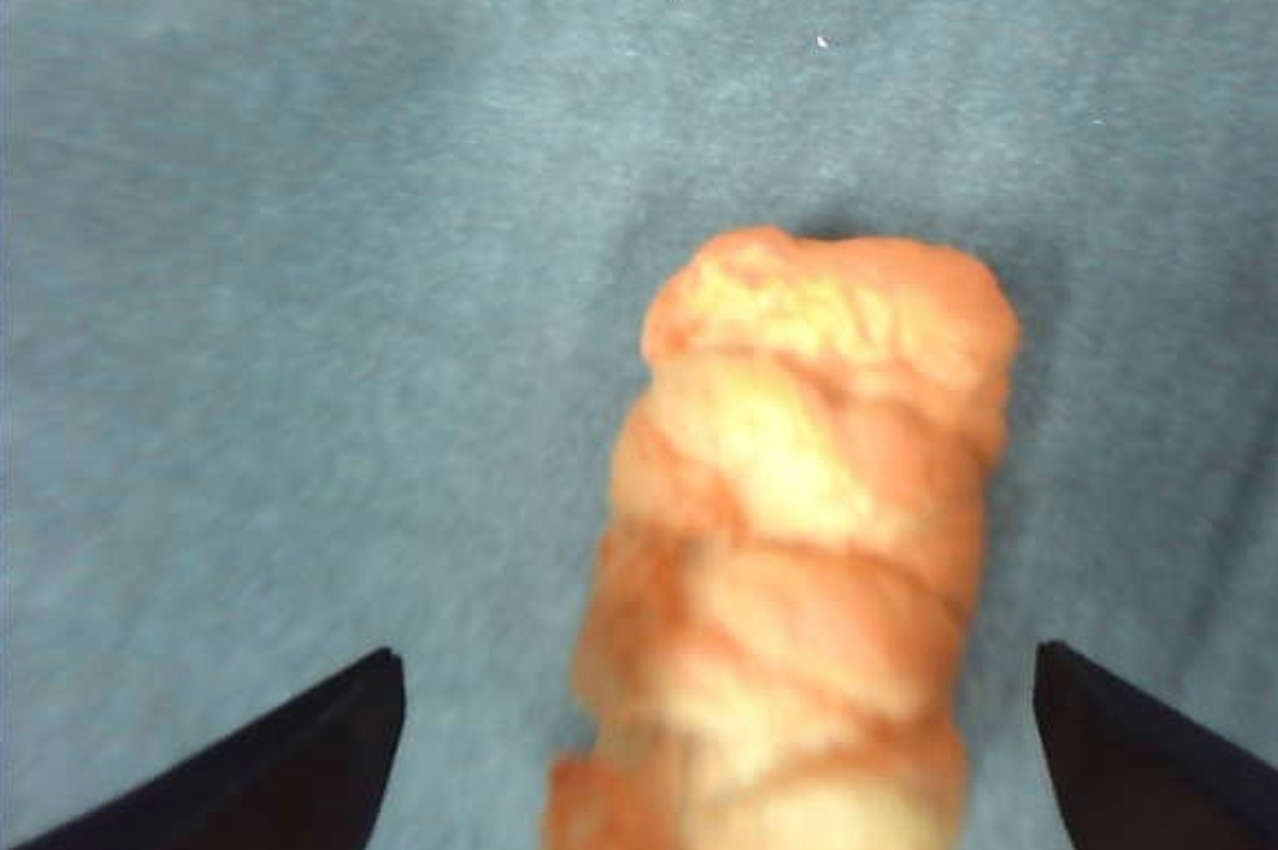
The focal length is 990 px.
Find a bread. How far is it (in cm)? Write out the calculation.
Location: (787, 595)
Opposite edges: (593, 585), (967, 629)
Apparent span = √((967 - 593)² + (629 - 585)²) = 377 px
Real span ≈ 5.5 cm
Distance from the camera = focal length × real span / apparent span = 990 × 5.5 / 377 = 14.4 cm
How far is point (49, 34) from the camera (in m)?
0.207
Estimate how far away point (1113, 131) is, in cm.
17.7
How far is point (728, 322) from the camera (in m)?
0.148
